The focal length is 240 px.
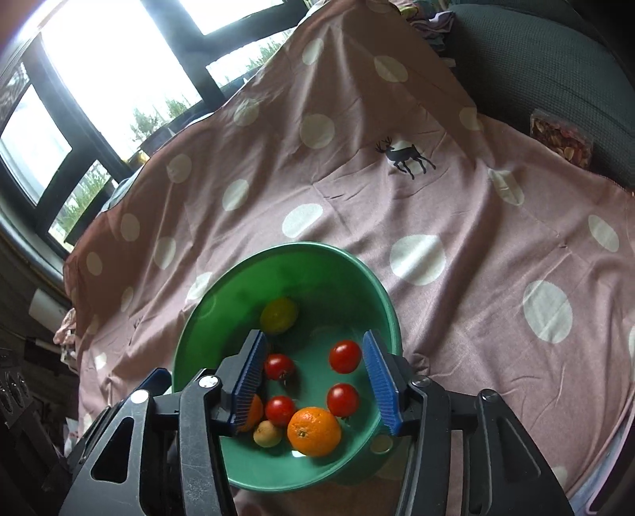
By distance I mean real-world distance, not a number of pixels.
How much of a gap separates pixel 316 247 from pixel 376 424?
0.455 ft

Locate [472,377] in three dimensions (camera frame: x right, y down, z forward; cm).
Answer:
(12.5, 8.5, 15.6)

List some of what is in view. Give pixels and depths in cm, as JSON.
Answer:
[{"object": "tomatoes", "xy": [344, 356], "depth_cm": 18.8}]

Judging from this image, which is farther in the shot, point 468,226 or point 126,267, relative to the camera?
point 126,267

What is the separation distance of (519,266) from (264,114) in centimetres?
50.1

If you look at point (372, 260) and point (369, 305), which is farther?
point (372, 260)

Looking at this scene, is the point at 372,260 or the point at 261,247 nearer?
the point at 372,260

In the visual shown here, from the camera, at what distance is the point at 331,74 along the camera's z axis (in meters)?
0.340

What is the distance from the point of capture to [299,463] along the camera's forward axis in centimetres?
16.0

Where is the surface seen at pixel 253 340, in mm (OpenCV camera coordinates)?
(-29, 31, 105)

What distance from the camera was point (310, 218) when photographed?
0.346 meters

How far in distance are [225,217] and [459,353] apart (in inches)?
16.63

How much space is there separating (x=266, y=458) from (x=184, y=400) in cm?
15.9

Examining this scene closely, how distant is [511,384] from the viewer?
0.137 m

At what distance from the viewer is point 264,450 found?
0.176m

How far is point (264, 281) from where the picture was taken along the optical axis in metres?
0.247

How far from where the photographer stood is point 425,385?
7.2 centimetres

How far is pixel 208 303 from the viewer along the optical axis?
0.231 metres
